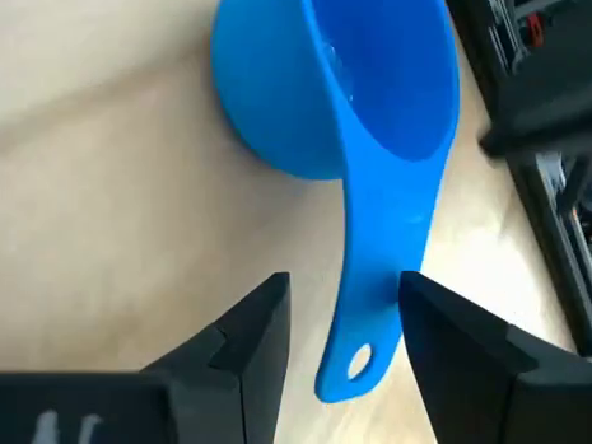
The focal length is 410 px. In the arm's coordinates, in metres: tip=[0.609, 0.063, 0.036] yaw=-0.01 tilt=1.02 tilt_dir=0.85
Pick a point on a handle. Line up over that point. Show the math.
Handle: pixel (376, 272)
Where the gripper would land: (344, 287)
Gap right in the image ≈ -0.003 m
Gap up in the image ≈ 0.002 m
Image right, in the arm's axes = (cos(yaw), sin(yaw)) = (cos(-0.01), sin(-0.01)) = (1.000, -0.010)
Image up, in the arm's axes = (-sin(yaw), cos(yaw)) = (0.010, 1.000)
Move = gap right * image right + gap up * image up = -0.003 * (1.000, -0.010) + 0.002 * (0.010, 1.000) = (-0.003, 0.002) m
Target = tip + move = (0.609, 0.063) + (-0.003, 0.002) = (0.606, 0.065) m
Distance to move = sqrt((-0.003)^2 + 0.002^2) = 0.004 m
Lined up before the move (within 0.02 m)? 0.004 < 0.02, so yes
